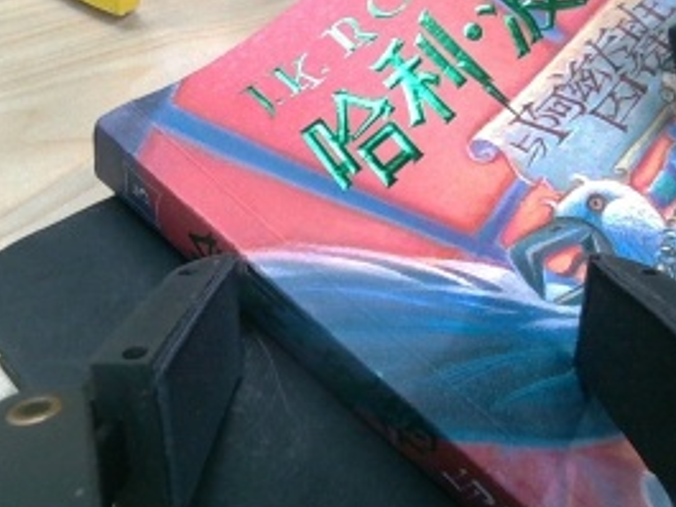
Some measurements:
Give me the range from the camera to the flat black mat at pixel (57, 296). Give it in centimeters. Answer in a sentence.
The camera sees the flat black mat at pixel (57, 296) at a depth of 10.7 cm.
how much behind the surface at (159, 373) is the surface at (332, 373)
Give it in centimeters. Answer in a sentence.
The offset in depth of the surface at (332, 373) relative to the surface at (159, 373) is 2.8 cm.
how far away is the surface at (251, 205) from the camera in this shot
Give it in centimeters. Answer in a sentence.
The camera sees the surface at (251, 205) at a depth of 9.5 cm.
I want to know how far the surface at (184, 62) is from the camera. Give it in centimeters. Answer in a sentence.
The z-distance from the camera to the surface at (184, 62) is 20.4 cm.
If I'm looking through this camera, how far away is the surface at (590, 505) in centimeters? Answer in a sentence.
The camera sees the surface at (590, 505) at a depth of 8.1 cm.
checking depth order, the surface at (432, 273) or the surface at (508, 103) nearer the camera? Answer in a sentence.
Of the surface at (508, 103) and the surface at (432, 273), the one nearer the lens is the surface at (432, 273).
Find the real distance, not the image one, between the flat black mat at pixel (57, 296) and the surface at (432, 273). Give it in centimeters. Answer in a sentence.
A string stretched from the flat black mat at pixel (57, 296) to the surface at (432, 273) would measure 7.1 cm.
